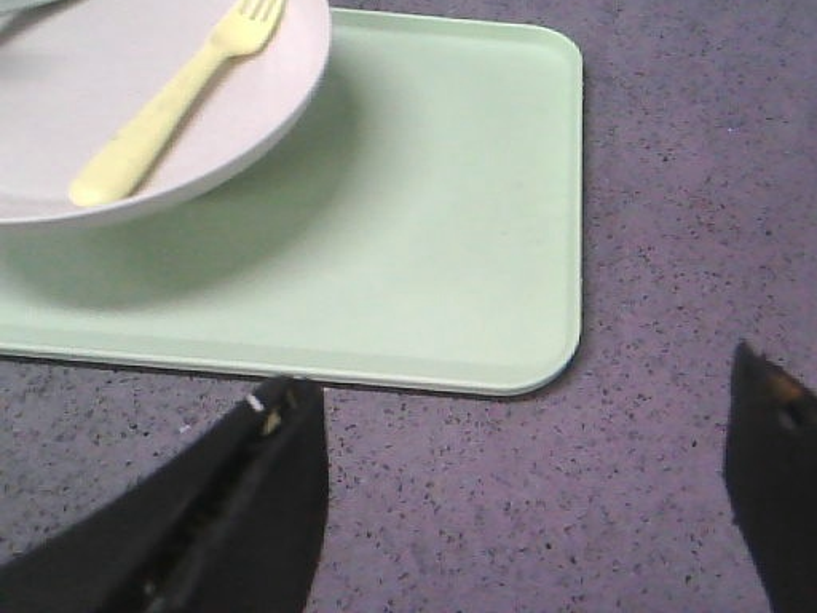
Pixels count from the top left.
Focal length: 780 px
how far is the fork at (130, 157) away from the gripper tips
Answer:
~32.3 cm
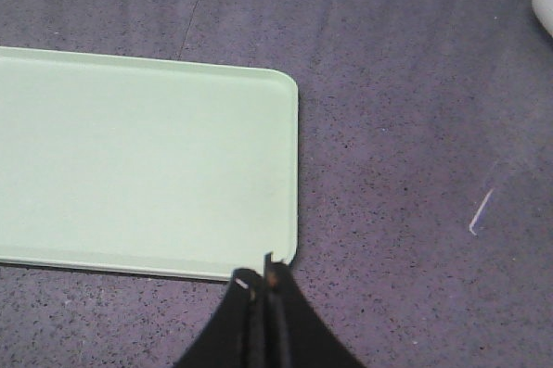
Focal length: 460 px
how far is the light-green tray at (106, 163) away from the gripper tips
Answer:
~32.0 cm
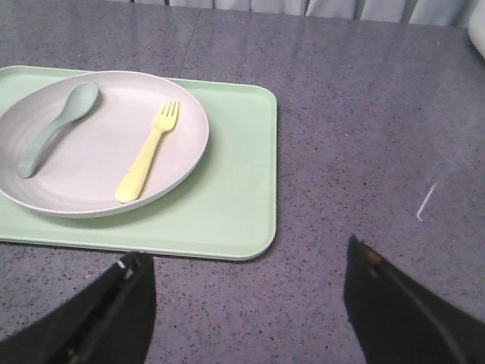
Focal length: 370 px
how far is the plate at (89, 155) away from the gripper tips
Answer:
~33.9 cm
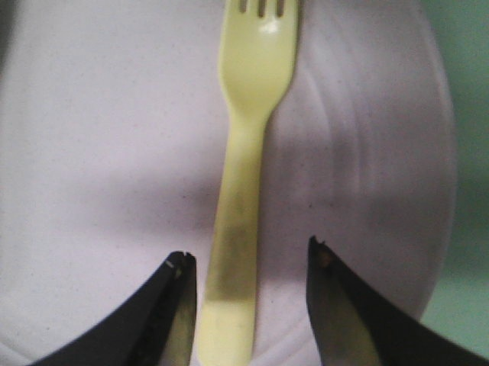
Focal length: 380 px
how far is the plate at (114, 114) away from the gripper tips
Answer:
~8.0 cm
